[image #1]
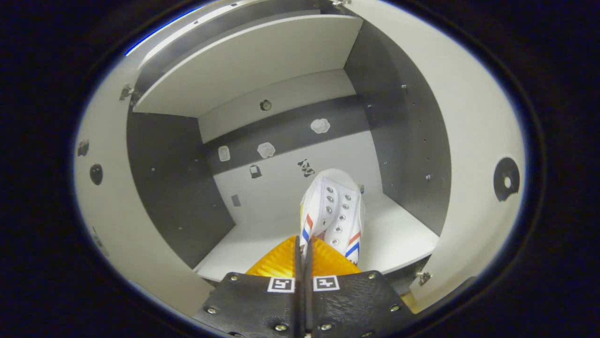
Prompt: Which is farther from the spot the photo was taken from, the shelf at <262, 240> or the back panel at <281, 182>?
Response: back panel

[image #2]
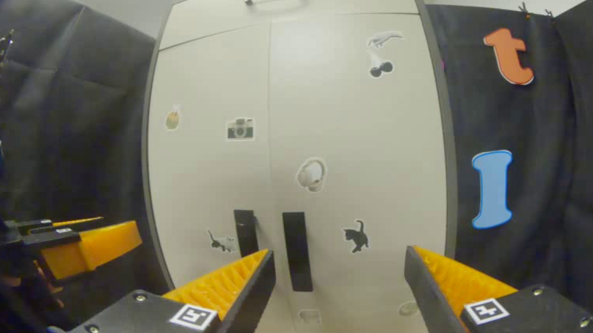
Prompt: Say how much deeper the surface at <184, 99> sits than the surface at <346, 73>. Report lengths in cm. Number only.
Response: 5.2

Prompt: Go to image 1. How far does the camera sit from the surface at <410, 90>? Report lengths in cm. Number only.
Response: 14.2

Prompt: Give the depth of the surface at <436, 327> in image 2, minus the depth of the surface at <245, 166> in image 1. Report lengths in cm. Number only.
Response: -26.4

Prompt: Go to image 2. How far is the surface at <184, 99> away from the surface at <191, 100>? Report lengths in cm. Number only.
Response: 1.7

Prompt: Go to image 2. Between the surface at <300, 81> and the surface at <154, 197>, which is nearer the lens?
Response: surface at <300, 81>

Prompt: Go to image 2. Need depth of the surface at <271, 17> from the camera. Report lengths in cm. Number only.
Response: 37.7

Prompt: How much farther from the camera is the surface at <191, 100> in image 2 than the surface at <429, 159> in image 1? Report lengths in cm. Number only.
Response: 23.7

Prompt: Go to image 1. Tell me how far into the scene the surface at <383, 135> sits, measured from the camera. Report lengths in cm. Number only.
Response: 26.6

